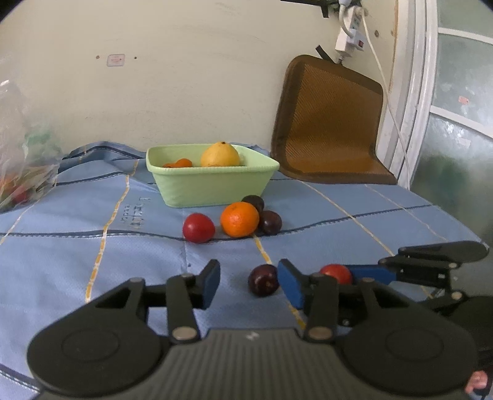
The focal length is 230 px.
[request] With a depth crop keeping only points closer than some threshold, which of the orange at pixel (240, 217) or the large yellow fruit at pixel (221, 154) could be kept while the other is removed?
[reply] The orange
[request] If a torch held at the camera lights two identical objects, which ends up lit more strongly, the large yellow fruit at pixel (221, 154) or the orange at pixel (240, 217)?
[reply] The orange
